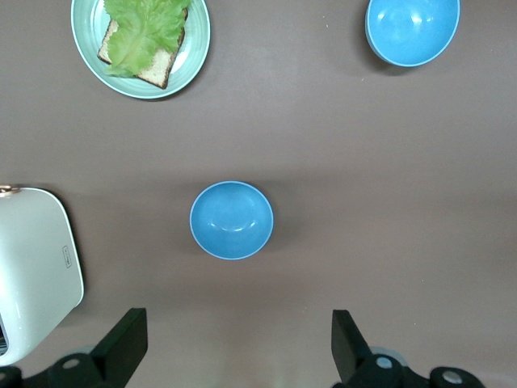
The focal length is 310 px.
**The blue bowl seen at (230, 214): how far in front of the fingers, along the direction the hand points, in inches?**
15.1 in

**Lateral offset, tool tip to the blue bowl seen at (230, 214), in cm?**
4.3 cm to the left

